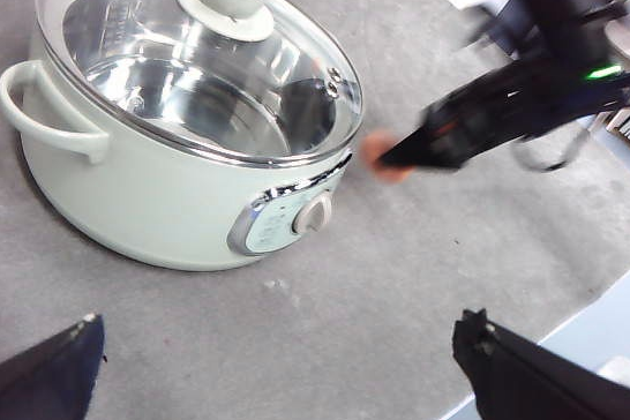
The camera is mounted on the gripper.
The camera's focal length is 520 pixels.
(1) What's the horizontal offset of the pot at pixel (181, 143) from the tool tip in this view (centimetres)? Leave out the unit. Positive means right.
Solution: -5.8
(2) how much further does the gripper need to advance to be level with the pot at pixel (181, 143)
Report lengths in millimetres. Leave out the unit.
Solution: 184
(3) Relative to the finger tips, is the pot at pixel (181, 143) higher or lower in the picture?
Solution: higher
